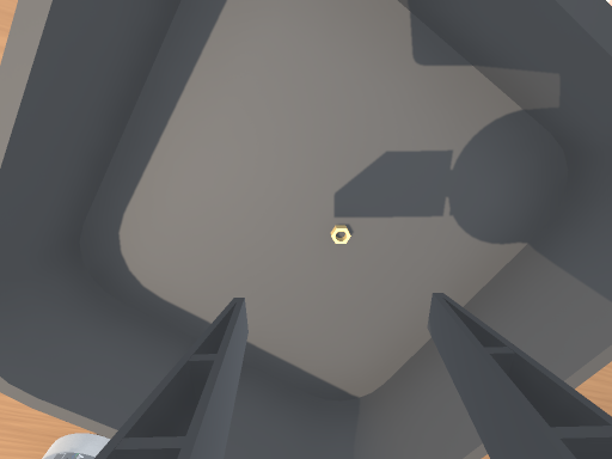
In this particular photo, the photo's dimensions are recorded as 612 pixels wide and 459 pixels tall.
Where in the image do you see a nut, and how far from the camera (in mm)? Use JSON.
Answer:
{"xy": [341, 239], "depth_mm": 183}

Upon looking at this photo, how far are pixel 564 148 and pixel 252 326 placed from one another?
0.670 feet

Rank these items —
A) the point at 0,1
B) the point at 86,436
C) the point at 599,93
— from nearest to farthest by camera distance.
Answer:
the point at 599,93 < the point at 0,1 < the point at 86,436

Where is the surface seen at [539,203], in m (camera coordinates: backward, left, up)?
(-0.178, -0.130, 0.014)

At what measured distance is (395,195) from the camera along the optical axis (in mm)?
176

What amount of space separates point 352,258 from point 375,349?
2.85 inches

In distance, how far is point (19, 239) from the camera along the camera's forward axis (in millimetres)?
133

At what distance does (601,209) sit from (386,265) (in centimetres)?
10.6

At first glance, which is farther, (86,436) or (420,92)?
(86,436)

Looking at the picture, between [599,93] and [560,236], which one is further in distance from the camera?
[560,236]

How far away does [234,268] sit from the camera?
193 mm

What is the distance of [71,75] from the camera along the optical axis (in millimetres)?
106

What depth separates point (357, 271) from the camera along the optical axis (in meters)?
0.194

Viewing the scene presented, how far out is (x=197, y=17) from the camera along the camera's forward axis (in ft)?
0.474

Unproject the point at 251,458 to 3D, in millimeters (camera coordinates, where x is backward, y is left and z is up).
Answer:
(-171, 29, -123)

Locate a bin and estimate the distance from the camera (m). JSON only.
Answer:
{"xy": [255, 182], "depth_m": 0.173}

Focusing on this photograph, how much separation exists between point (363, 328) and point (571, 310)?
4.29 inches

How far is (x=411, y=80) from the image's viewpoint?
0.507 ft

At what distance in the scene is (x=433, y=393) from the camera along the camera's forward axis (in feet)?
0.618
